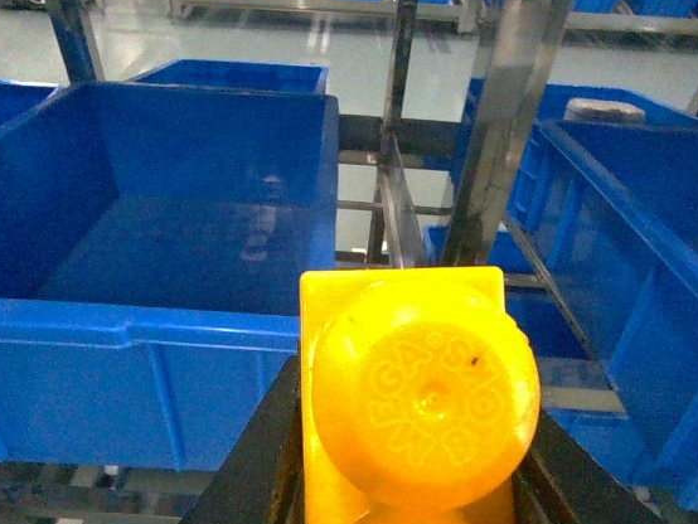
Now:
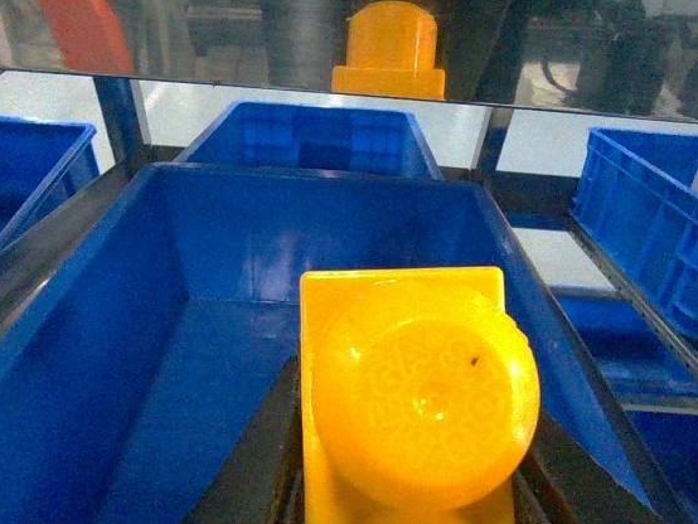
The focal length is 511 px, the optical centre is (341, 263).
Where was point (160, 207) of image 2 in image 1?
[90, 114]
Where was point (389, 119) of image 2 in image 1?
[309, 73]
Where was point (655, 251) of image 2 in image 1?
hidden
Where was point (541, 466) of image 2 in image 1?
on the gripper
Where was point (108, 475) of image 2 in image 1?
[37, 290]
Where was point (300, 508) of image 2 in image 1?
on the gripper
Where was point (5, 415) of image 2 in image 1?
out of view
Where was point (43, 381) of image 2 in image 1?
out of view
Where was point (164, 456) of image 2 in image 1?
[81, 283]
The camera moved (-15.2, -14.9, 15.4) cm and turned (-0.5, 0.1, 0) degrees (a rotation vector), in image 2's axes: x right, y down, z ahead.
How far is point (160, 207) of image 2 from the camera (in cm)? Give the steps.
In image 1: (90, 114)
Lens distortion: small
With the camera's turn undone = (90, 114) rotated by (0.5, -0.1, 0) degrees = (88, 109)
Disparity in y = 109 - 207 = -98 px
Pixels from centre = 109 - 263 = -154 px
Depth = (focal length × move down - pixels from centre × move ahead) / disparity = (511 × (-14.9) - (-154) × 15.4) / (-98) = (-7613.9 - (-2371.6)) / (-98) = -5242.3 / (-98) = 53.5 cm
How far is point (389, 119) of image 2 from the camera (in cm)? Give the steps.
In image 1: (309, 73)
Lens distortion: small
With the camera's turn undone = (309, 73) rotated by (0.5, -0.1, 0) degrees = (308, 68)
Disparity in x = 308 - 389 = -81 px
Pixels from centre = 308 - 341 = -33 px
Depth = (focal length × move right - pixels from centre × move ahead) / disparity = (511 × (-15.2) - (-33) × 15.4) / (-81) = (-7767.2 - (-508.2)) / (-81) = -7259 / (-81) = 89.6 cm
